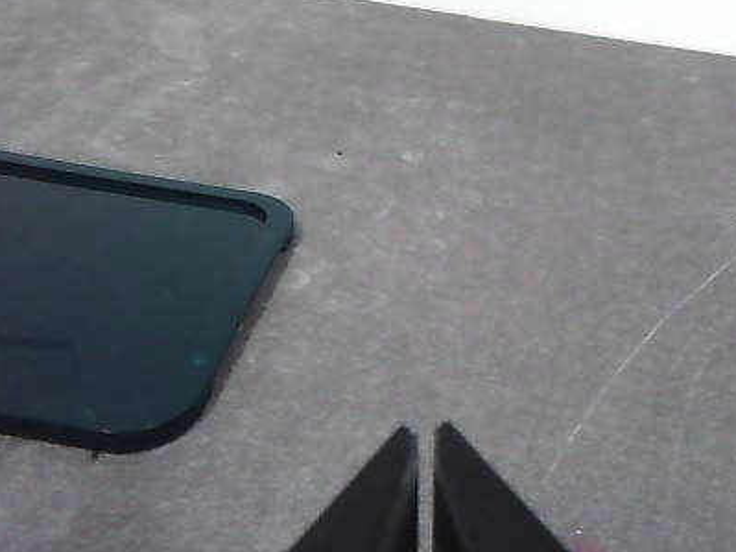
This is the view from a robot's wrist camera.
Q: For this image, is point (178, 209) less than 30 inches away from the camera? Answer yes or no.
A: Yes
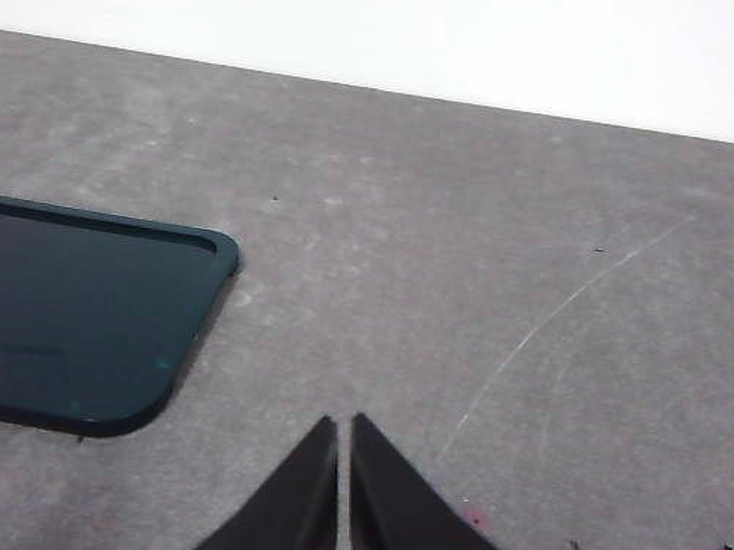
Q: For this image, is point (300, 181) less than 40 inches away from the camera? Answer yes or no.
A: Yes
